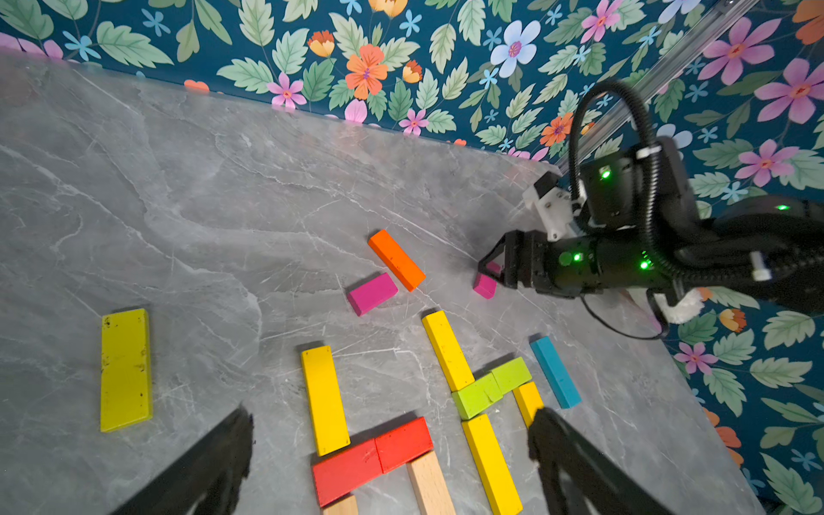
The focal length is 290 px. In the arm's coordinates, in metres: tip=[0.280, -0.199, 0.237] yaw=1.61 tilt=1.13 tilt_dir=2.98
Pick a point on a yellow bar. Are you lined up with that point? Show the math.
Yellow bar: at (124, 356)
Where the gripper would land if lowered straight down: (304, 459)
Gap right in the image ~ -0.161 m
Gap up in the image ~ 0.063 m
Image right, in the arm's axes = (cos(yaw), sin(yaw)) = (cos(1.61), sin(1.61)) = (-0.039, 0.999)
Image up, in the arm's axes = (-sin(yaw), cos(yaw)) = (-0.999, -0.039)
Move = gap right * image right + gap up * image up = -0.161 * (-0.039, 0.999) + 0.063 * (-0.999, -0.039) = (-0.057, -0.163) m
New position = tip + move = (0.280, -0.199) + (-0.057, -0.163) = (0.223, -0.362) m
Distance to move = sqrt((-0.057)**2 + (-0.163)**2) = 0.173 m
Lined up (within 0.02 m)? 0.173 >= 0.02, so no
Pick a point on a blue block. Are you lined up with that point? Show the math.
Blue block: at (564, 390)
Where the gripper would land if lowered straight down: (304, 459)
Gap right in the image ~ 0.335 m
Gap up in the image ~ 0.079 m
Image right, in the arm's axes = (cos(yaw), sin(yaw)) = (cos(1.61), sin(1.61)) = (-0.039, 0.999)
Image up, in the arm's axes = (-sin(yaw), cos(yaw)) = (-0.999, -0.039)
Move = gap right * image right + gap up * image up = 0.335 * (-0.039, 0.999) + 0.079 * (-0.999, -0.039) = (-0.092, 0.332) m
New position = tip + move = (0.280, -0.199) + (-0.092, 0.332) = (0.188, 0.133) m
Distance to move = sqrt((-0.092)**2 + 0.332**2) = 0.345 m
Lined up (within 0.02 m)? 0.345 >= 0.02, so no
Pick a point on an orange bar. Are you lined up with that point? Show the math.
Orange bar: at (384, 245)
Where the gripper would land if lowered straight down: (304, 459)
Gap right in the image ~ 0.062 m
Gap up in the image ~ 0.235 m
Image right, in the arm's axes = (cos(yaw), sin(yaw)) = (cos(1.61), sin(1.61)) = (-0.039, 0.999)
Image up, in the arm's axes = (-sin(yaw), cos(yaw)) = (-0.999, -0.039)
Move = gap right * image right + gap up * image up = 0.062 * (-0.039, 0.999) + 0.235 * (-0.999, -0.039) = (-0.237, 0.053) m
New position = tip + move = (0.280, -0.199) + (-0.237, 0.053) = (0.043, -0.146) m
Distance to move = sqrt((-0.237)**2 + 0.053**2) = 0.243 m
Lined up (within 0.02 m)? 0.243 >= 0.02, so no
